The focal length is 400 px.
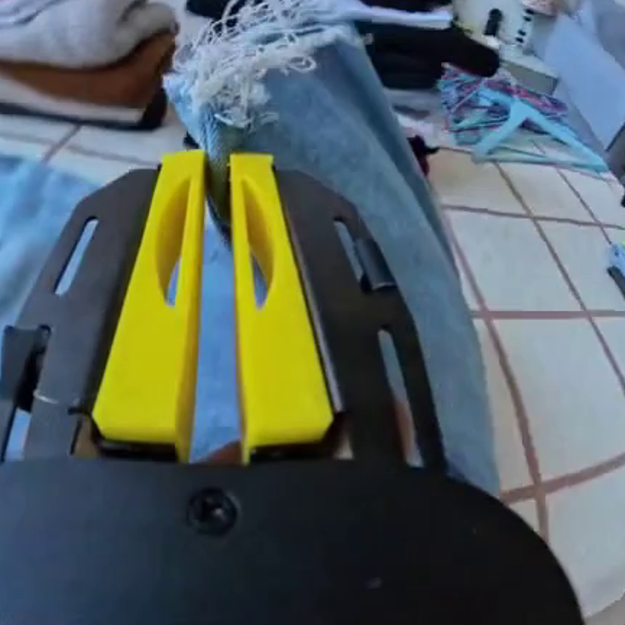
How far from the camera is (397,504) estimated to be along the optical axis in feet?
0.19

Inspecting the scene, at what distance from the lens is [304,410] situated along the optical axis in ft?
0.23

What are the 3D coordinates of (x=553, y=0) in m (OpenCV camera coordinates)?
(1.420, -1.516, 1.587)

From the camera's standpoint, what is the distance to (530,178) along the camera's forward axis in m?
0.77

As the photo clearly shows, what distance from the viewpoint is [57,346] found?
65 mm

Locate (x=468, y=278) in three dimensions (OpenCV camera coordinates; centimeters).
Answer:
(20.4, -3.7, 52.2)

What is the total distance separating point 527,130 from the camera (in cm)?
91.7

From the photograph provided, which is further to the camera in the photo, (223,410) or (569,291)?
(569,291)

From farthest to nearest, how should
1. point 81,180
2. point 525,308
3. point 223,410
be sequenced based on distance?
point 525,308
point 81,180
point 223,410

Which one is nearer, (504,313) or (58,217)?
(58,217)

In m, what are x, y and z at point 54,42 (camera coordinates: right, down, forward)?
(-0.354, -0.366, 0.400)

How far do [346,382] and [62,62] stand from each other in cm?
62.7

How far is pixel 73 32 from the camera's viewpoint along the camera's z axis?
1.295ft

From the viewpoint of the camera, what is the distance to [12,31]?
1.241 ft

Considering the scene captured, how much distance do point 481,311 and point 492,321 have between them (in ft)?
0.06

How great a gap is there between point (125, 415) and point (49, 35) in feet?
2.00

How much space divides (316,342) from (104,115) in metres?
0.62

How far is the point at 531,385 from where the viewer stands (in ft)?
1.43

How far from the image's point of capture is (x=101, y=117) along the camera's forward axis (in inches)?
20.50

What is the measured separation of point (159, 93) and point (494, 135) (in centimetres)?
70.3

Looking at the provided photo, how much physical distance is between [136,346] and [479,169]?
2.632 feet

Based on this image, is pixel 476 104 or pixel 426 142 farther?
pixel 476 104

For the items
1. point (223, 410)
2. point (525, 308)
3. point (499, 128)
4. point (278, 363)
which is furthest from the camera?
point (499, 128)
